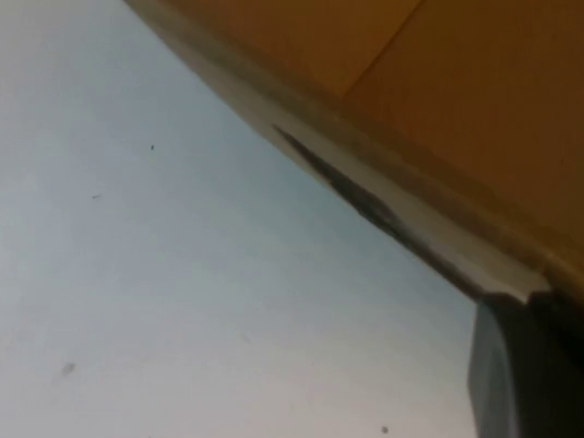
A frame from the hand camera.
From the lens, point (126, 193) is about 472mm away.
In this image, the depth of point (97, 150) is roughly 496mm.
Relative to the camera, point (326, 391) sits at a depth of 379mm.
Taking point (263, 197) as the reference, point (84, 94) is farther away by 80mm.
